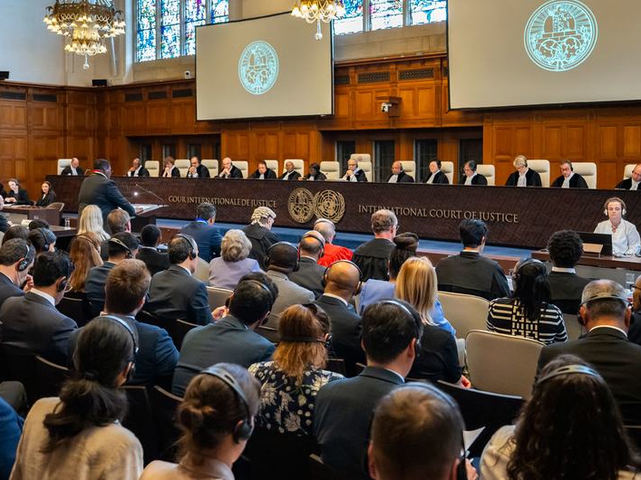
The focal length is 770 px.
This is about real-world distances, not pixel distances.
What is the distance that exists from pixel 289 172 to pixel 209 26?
516 cm

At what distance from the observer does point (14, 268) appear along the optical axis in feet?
14.3

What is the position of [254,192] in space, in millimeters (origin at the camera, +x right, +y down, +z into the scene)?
(-990, -712, 11475)

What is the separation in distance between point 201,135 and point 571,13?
849 cm

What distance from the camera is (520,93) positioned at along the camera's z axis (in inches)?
484

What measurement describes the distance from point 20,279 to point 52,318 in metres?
1.26

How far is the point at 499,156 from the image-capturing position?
42.1 ft

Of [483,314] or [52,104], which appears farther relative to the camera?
[52,104]

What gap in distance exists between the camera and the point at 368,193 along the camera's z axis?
406 inches

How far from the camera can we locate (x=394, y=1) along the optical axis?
556 inches

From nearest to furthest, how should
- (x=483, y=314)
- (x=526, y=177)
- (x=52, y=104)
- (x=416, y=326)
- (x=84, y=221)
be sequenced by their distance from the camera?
(x=416, y=326), (x=483, y=314), (x=84, y=221), (x=526, y=177), (x=52, y=104)

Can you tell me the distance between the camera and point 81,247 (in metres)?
4.84

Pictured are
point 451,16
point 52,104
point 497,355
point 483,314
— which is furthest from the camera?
point 52,104

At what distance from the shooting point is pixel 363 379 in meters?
2.34

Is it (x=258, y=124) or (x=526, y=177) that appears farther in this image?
(x=258, y=124)

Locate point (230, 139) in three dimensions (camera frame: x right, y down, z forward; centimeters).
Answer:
(-190, -212, 1623)

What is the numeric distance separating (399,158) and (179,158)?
18.4 feet

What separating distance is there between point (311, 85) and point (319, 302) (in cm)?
1139

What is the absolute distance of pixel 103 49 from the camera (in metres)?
13.1

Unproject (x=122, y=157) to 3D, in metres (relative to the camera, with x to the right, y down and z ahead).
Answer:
(-4.72, -1.98, 18.25)

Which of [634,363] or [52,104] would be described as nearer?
[634,363]

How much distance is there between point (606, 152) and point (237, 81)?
7.45 m

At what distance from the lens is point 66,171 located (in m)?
14.3
